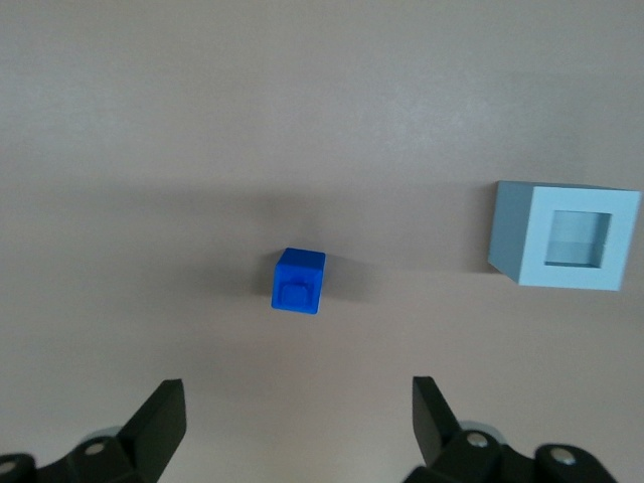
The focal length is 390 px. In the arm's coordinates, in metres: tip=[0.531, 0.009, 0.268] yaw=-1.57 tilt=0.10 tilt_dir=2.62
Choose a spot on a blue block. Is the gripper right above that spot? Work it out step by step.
Blue block: pixel (559, 235)
Where the gripper would land: (331, 236)
Gap right in the image: about 0.210 m
Gap up in the image: about 0.012 m
Image right, in the arm's axes = (cos(yaw), sin(yaw)) = (cos(-1.57), sin(-1.57)) = (0.001, -1.000)
Image up, in the arm's axes = (-sin(yaw), cos(yaw)) = (1.000, 0.001)
Move = gap right * image right + gap up * image up = 0.210 * (0.001, -1.000) + 0.012 * (1.000, 0.001) = (0.012, -0.210) m
New position = tip + move = (0.531, 0.009) + (0.012, -0.210) = (0.543, -0.201) m
Distance to move = sqrt(0.012^2 + (-0.210)^2) = 0.210 m
Lined up (within 0.02 m)? 0.210 >= 0.02, so no
